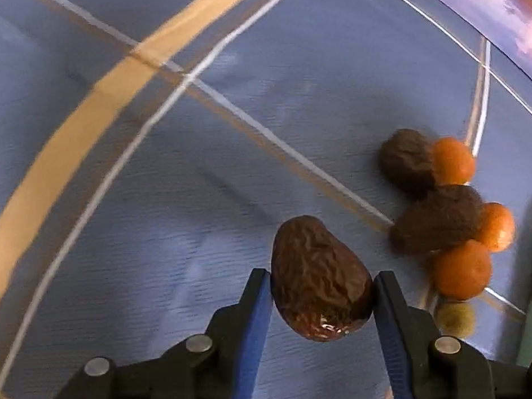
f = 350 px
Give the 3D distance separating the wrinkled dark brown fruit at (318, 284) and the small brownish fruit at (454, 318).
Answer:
About 13 cm
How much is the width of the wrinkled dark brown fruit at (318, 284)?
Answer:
About 4 cm
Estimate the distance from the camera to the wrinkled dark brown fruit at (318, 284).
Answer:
About 11 cm
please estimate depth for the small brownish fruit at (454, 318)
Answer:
About 19 cm
